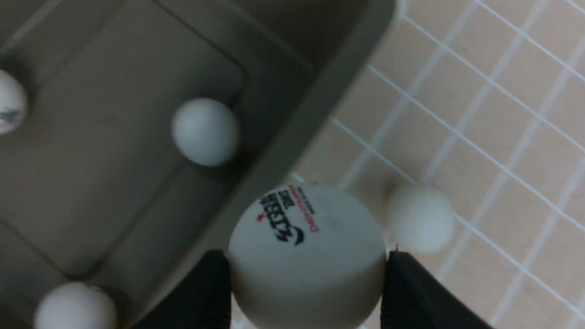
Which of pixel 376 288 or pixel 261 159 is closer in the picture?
pixel 376 288

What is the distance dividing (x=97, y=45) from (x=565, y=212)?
13.03 inches

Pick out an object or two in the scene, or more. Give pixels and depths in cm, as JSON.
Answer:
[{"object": "logo-printed ball", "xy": [305, 257], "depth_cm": 10.2}]

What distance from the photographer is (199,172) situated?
0.30 metres

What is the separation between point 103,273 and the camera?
27.7 centimetres

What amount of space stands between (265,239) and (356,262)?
0.81 inches

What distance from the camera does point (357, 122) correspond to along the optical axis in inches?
12.63

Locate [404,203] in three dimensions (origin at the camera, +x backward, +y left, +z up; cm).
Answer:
(-29.2, -7.0, -2.4)

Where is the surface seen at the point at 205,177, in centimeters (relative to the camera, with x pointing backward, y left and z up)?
(-29.8, 5.5, -0.8)

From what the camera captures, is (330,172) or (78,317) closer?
(78,317)

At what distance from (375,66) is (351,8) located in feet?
0.29

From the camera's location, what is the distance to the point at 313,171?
30.7 cm

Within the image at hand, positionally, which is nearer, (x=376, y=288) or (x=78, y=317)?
(x=376, y=288)

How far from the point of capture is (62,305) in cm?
24.6

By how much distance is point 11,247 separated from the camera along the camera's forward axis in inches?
10.92

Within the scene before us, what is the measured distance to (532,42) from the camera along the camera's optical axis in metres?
0.35

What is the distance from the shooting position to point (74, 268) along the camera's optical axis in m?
0.28

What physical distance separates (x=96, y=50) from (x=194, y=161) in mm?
105
